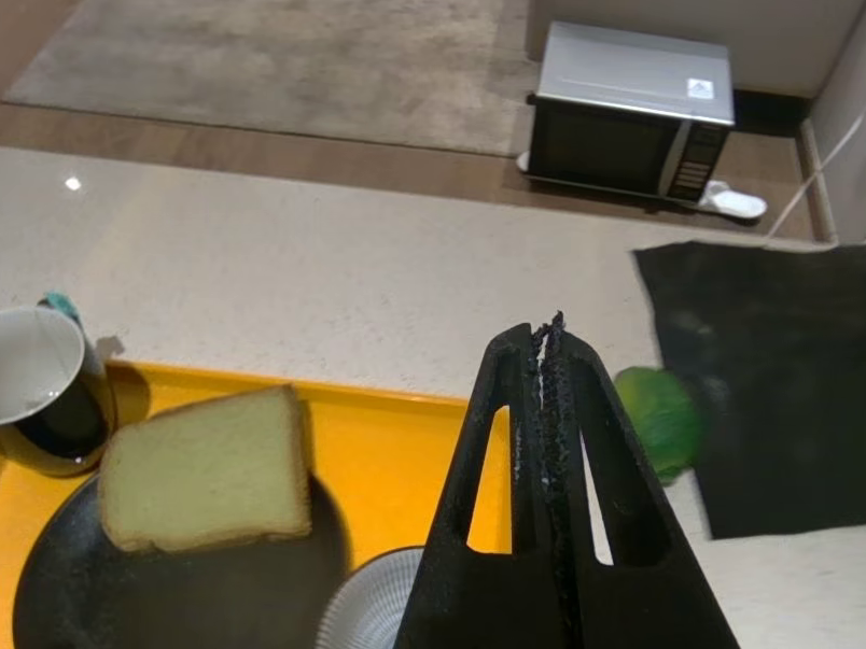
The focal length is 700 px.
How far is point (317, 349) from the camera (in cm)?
56.5
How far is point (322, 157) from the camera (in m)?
1.906
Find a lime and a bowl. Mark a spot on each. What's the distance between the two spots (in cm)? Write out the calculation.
Lime: at (668, 421), depth ≈ 47.7 cm
Bowl: at (364, 632), depth ≈ 41.5 cm
Difference in the image plane ≈ 23.4 cm
Depth difference = 47.7 − 41.5 = 6.2 cm
Distance = √(difference in the image plane² + depth difference²) = √(23.4² + 6.2²) = 24.2 cm
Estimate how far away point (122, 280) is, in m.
0.598
